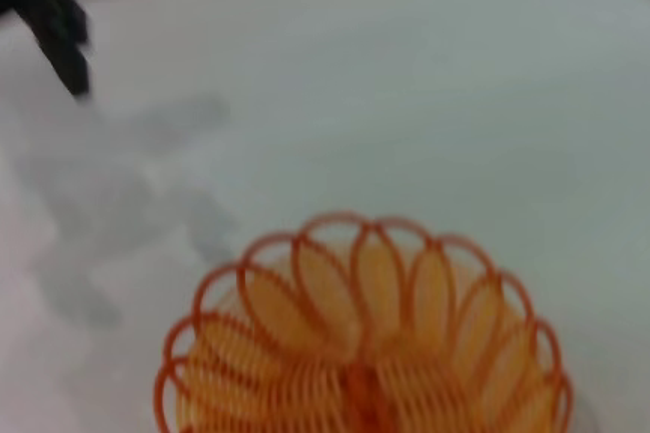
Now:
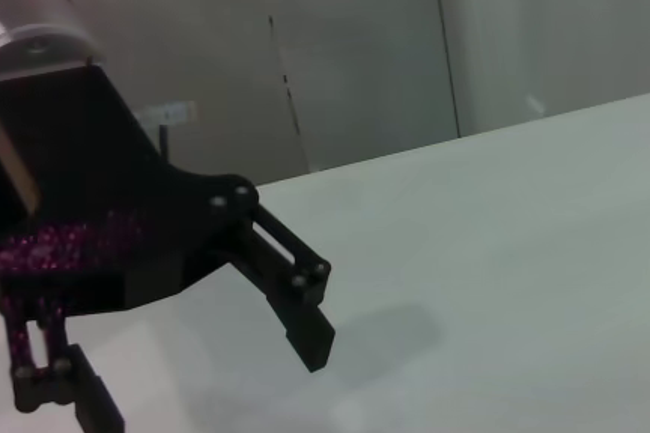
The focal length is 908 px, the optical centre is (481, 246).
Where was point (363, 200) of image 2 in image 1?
[168, 8]
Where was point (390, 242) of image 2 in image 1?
[194, 43]
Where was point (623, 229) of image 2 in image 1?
[403, 27]
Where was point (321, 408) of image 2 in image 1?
[133, 175]
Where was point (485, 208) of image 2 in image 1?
[282, 12]
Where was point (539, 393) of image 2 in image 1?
[321, 155]
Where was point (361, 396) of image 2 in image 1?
[169, 164]
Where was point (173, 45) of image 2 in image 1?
out of view
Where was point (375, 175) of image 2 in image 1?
out of view
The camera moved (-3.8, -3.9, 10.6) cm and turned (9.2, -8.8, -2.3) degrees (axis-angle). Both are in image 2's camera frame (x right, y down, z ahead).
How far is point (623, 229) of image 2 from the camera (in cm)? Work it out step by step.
Same point in image 1: (403, 27)
Lens distortion: small
Corrected for the turn = (403, 27) rotated by (-9.2, 8.8, 2.3) degrees = (549, 177)
Disparity in x = 549 - 623 = -74 px
Pixels from centre = 549 - 481 = 68 px
Depth = (focal length * move right - pixels from centre * move ahead) / disparity = (908 * (-3.8) - 68 * 10.6) / (-74) = (-3450.4 - 720.8) / (-74) = -4171.2 / (-74) = 56.4 cm
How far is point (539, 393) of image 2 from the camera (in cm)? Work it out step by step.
Same point in image 1: (321, 155)
Lens distortion: small
Corrected for the turn = (321, 155) rotated by (-9.2, 8.8, 2.3) degrees = (463, 298)
Disparity in y = 298 - 393 = -95 px
Pixels from centre = 298 - 246 = 52 px
Depth = (focal length * move down - pixels from centre * move ahead) / disparity = (908 * (-3.9) - 52 * 10.6) / (-95) = (-3541.2 - 551.2) / (-95) = -4092.4 / (-95) = 43.1 cm
